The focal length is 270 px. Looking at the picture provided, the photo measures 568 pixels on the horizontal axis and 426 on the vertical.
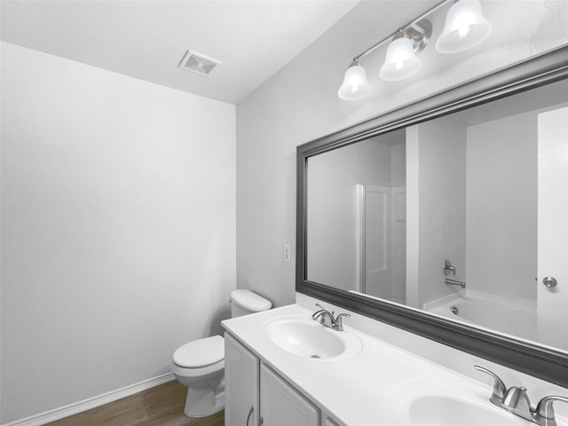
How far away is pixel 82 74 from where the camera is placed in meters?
1.86

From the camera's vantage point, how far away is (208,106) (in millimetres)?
2393

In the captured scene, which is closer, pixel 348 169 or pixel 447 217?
pixel 447 217

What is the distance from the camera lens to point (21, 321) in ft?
5.54

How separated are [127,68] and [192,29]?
0.70 m

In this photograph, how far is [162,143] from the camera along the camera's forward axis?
2178 millimetres

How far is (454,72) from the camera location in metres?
0.98

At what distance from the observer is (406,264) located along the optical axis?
1177 millimetres

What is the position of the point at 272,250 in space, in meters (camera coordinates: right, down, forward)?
(-0.09, 0.29, 2.04)

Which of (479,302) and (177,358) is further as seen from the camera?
(177,358)

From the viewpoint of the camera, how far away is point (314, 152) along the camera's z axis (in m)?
1.62

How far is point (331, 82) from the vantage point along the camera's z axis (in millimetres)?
1526

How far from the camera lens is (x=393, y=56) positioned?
1.05m

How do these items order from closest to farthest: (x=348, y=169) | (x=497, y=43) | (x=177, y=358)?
(x=497, y=43) → (x=348, y=169) → (x=177, y=358)

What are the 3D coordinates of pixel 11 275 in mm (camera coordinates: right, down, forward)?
(-1697, 390, 1658)

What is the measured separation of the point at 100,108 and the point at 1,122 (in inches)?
21.3

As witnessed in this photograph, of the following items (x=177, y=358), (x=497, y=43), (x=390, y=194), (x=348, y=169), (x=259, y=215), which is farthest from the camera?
(x=259, y=215)

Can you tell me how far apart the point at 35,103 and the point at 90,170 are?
1.64 feet

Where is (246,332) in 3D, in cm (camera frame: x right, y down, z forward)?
(-18, 58, 130)

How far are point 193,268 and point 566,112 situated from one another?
7.75 ft

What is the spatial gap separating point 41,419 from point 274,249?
6.13 feet

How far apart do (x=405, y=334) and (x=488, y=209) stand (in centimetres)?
59

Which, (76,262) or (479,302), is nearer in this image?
(479,302)
